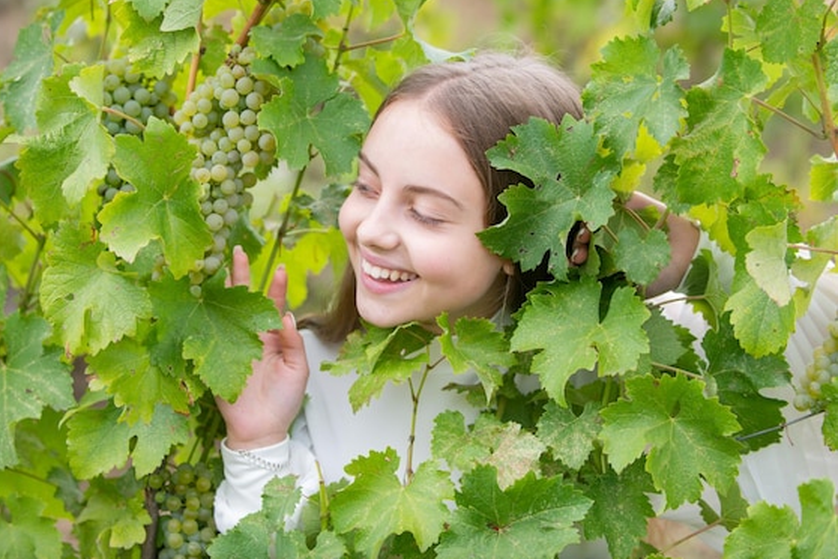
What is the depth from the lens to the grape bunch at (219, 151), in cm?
167.2
